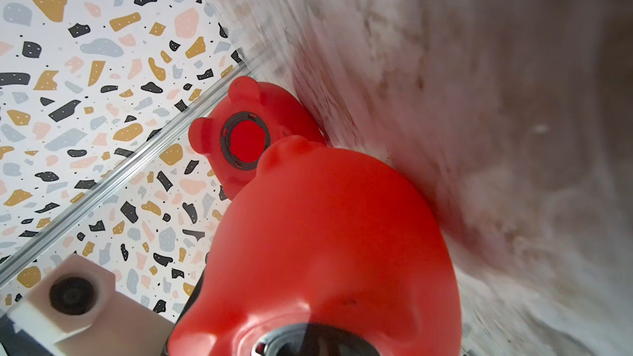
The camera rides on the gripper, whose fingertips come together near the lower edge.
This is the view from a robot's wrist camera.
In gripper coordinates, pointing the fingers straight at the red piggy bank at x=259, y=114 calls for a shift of 4.9 centimetres left and 3.7 centimetres up.
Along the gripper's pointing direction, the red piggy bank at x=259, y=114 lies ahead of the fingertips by 16.2 centimetres.
